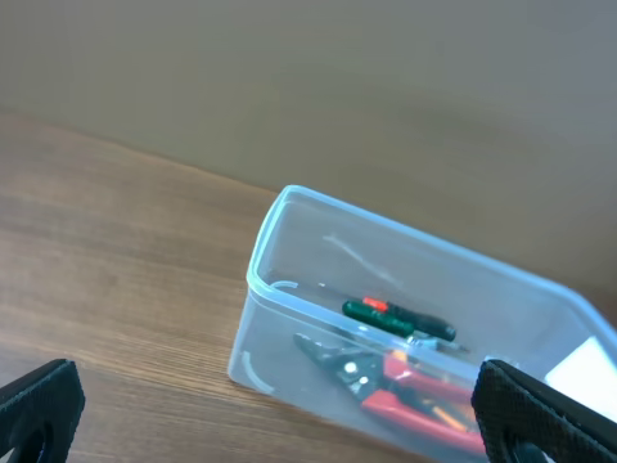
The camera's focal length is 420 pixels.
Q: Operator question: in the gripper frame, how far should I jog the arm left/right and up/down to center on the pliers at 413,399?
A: right 9.3cm, down 16.1cm
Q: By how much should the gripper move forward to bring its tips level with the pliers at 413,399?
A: ~14.0cm
